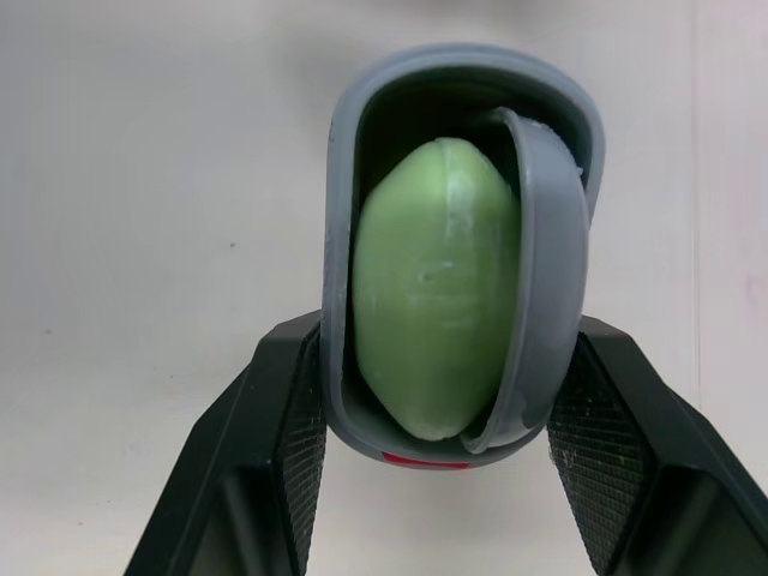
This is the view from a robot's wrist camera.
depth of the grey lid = 3 inches
